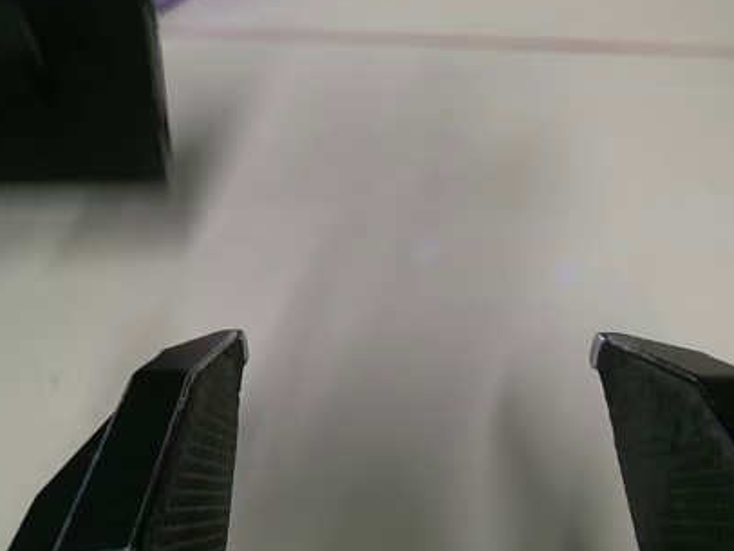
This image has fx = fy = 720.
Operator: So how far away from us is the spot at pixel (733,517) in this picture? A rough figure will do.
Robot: Maybe 3 inches.
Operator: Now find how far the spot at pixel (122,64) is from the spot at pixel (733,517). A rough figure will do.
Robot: About 5 inches, straight-line.
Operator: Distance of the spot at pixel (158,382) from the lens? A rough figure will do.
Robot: Maybe 3 inches.
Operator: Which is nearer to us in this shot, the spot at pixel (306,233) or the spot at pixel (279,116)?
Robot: The spot at pixel (306,233), it seems.
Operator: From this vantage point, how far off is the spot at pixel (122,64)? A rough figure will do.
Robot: Roughly 6 inches.
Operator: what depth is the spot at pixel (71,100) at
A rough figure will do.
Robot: It's roughly 6 inches from the lens.
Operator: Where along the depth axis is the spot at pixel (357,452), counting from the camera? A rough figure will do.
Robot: That's 6 inches.
